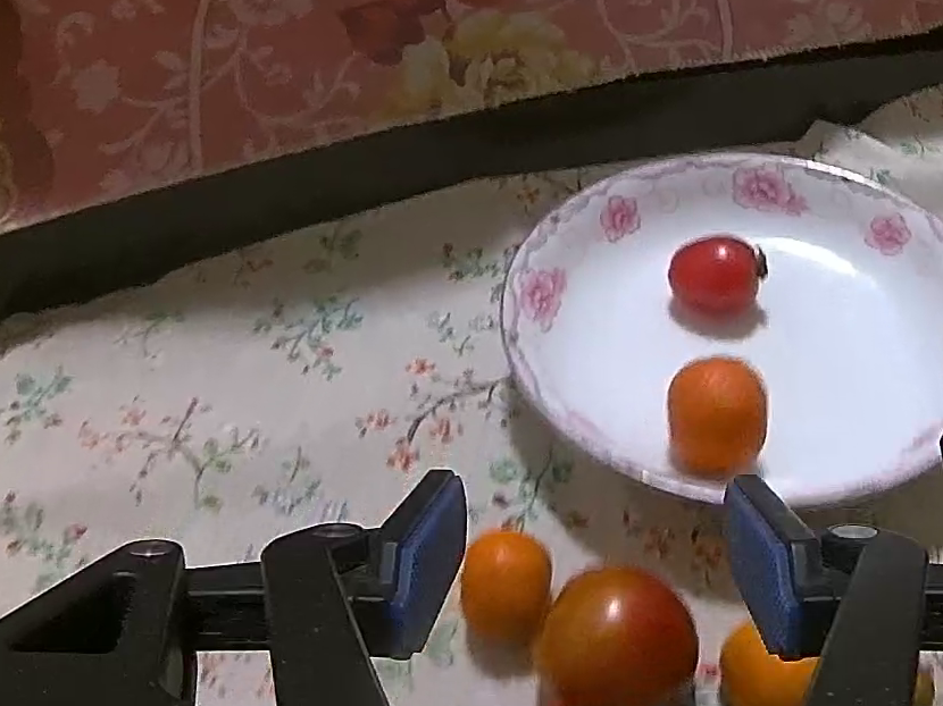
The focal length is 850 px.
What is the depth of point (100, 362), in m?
0.321
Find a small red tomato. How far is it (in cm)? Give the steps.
Location: (714, 274)
Edge pixels: (670, 262), (756, 292)
Span in the image = √((756 − 670)² + (292 − 262)²) = 91 px
True span ≈ 3.5 cm
Depth = focal length × true span / span in the image = 850 × 3.5 / 91 = 32.7 cm
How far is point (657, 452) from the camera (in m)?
0.273
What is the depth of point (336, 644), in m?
0.077
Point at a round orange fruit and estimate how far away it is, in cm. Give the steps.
Location: (717, 415)
Edge pixels: (668, 421), (767, 421)
Span in the image = 767 − 668 = 99 px
True span ≈ 3.1 cm
Depth = focal length × true span / span in the image = 850 × 3.1 / 99 = 26.6 cm
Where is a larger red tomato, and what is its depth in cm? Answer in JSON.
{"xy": [617, 643], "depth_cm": 19.9}
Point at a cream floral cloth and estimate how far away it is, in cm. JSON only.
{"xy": [206, 393], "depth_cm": 31.1}
